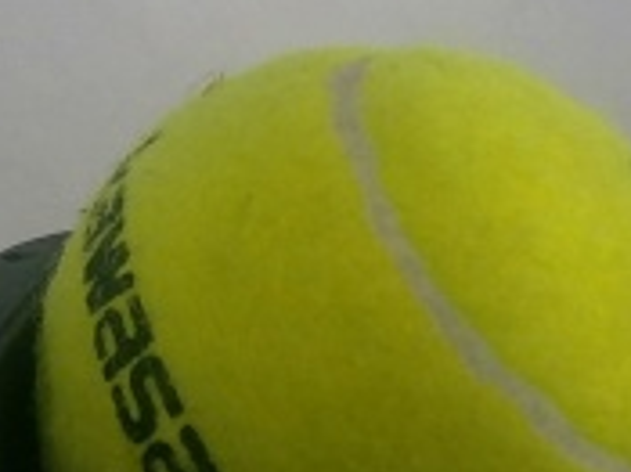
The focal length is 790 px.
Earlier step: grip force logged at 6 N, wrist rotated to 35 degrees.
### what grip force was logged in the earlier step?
The logged grip force was 6 N.

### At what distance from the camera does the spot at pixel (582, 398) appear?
62 millimetres.

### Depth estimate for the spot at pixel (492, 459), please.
Around 60 millimetres.

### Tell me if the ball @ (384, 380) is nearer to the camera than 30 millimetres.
no

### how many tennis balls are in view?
There is one tennis ball in view.

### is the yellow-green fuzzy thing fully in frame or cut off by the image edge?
cut off by the edge

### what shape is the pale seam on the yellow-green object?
It's a long curved line.

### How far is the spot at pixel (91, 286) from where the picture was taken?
Somewhere near 71 millimetres.

